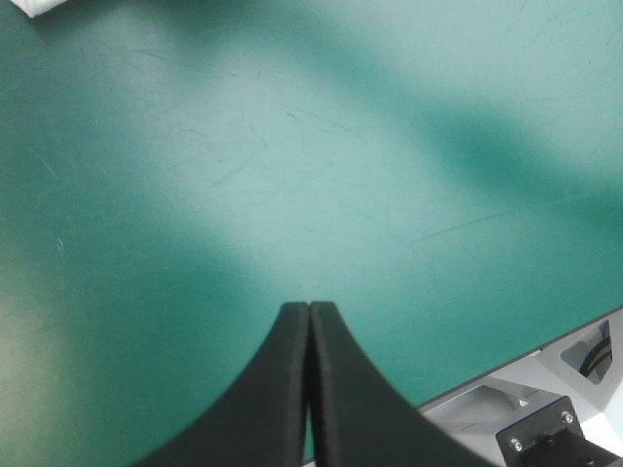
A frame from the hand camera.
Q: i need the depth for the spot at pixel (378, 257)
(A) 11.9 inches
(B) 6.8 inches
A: (A) 11.9 inches
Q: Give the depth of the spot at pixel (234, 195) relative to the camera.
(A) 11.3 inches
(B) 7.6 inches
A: (A) 11.3 inches
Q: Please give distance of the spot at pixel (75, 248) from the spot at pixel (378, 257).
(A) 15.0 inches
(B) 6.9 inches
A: (B) 6.9 inches
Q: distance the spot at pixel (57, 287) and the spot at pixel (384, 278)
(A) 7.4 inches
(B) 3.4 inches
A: (A) 7.4 inches
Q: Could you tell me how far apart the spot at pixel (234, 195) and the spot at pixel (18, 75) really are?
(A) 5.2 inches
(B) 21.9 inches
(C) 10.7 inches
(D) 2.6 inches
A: (A) 5.2 inches
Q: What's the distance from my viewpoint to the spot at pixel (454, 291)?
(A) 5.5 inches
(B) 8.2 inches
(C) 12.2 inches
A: (C) 12.2 inches
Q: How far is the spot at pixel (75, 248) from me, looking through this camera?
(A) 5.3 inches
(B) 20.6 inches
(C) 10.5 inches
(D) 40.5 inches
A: (C) 10.5 inches
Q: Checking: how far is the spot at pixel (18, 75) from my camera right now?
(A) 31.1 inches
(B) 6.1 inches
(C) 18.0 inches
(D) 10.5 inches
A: (D) 10.5 inches
